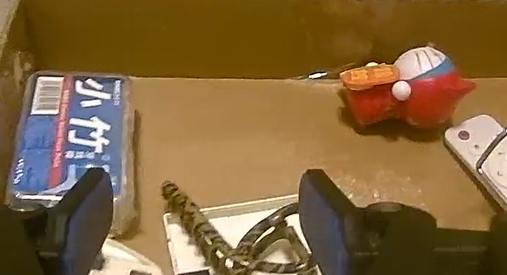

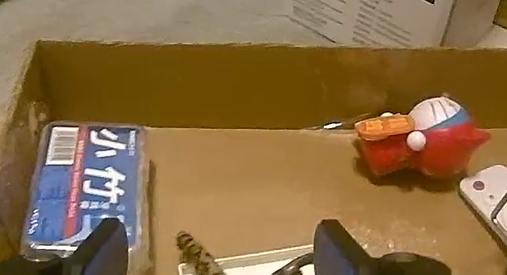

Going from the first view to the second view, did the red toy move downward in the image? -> yes
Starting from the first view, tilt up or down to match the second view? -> up
